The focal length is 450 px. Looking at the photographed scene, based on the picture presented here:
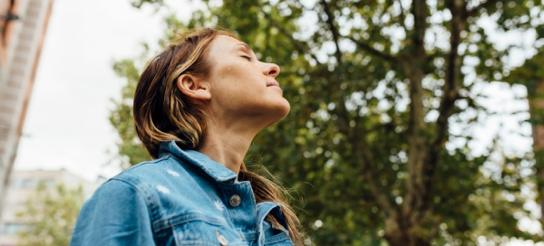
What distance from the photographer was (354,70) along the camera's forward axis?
25.3 ft

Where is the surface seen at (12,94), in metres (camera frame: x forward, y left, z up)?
(13.20, 7.62, 0.84)

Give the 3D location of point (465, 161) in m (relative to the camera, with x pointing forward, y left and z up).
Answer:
(7.13, -3.07, -0.61)

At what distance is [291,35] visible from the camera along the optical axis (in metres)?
7.57

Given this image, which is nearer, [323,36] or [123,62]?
[323,36]

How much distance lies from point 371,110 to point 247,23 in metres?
2.93

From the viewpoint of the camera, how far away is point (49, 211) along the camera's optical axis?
40.4 meters

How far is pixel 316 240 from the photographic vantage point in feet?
25.4

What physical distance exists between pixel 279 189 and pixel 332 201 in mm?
5613

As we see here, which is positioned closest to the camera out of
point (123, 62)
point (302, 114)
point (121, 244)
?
point (121, 244)

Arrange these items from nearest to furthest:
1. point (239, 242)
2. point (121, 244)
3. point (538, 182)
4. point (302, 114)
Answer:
point (121, 244), point (239, 242), point (538, 182), point (302, 114)

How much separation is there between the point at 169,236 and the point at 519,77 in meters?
6.63

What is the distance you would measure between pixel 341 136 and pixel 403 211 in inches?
74.1

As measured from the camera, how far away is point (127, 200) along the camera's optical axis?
46.6 inches

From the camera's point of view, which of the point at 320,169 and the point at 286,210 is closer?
the point at 286,210

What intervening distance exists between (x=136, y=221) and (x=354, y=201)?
7138mm

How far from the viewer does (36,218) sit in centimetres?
4134

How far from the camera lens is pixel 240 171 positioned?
206cm

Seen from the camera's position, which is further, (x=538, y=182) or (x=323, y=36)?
(x=323, y=36)

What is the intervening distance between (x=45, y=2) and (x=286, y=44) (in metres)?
11.1

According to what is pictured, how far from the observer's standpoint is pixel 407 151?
827 cm

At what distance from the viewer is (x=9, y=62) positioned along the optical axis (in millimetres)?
12180

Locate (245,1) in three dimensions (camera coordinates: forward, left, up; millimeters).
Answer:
(7344, 436, 1989)
